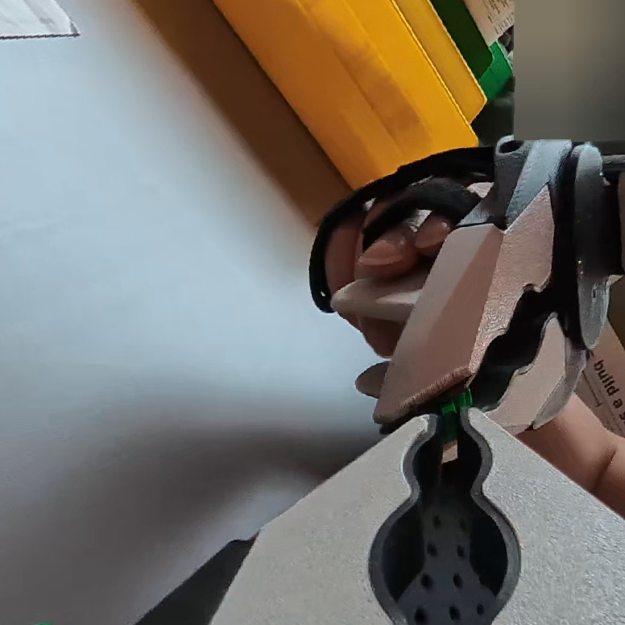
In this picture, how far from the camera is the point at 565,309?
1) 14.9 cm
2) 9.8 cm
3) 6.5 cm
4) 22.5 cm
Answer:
4
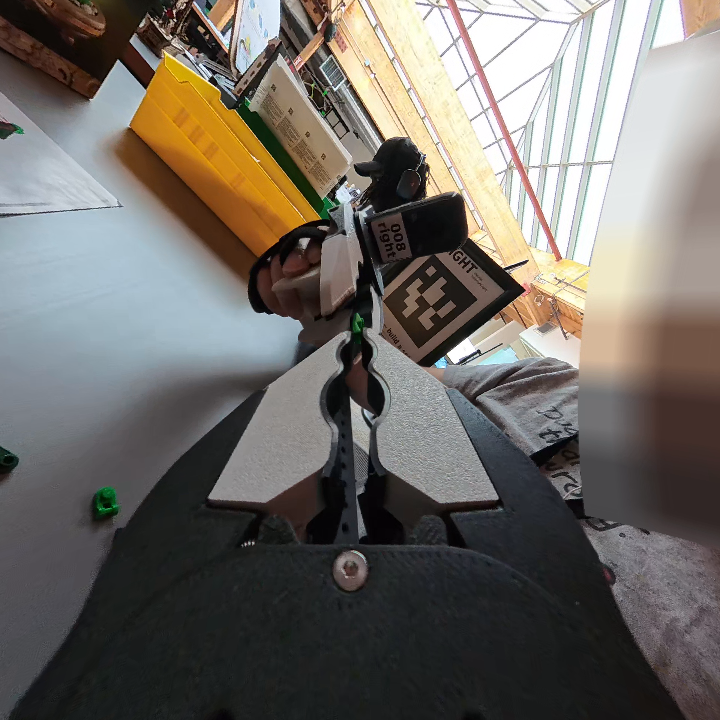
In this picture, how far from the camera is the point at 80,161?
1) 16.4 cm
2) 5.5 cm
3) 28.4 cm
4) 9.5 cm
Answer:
3
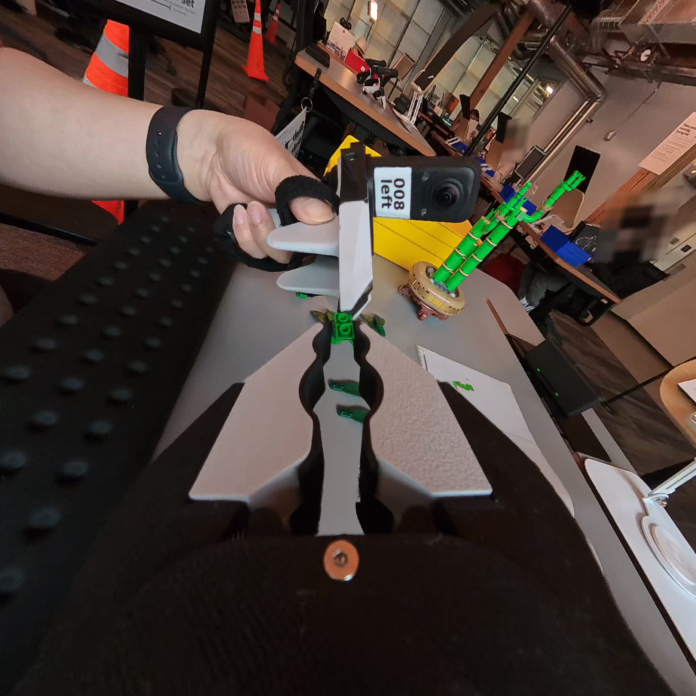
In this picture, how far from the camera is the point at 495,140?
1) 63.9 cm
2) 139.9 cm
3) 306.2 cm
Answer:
3
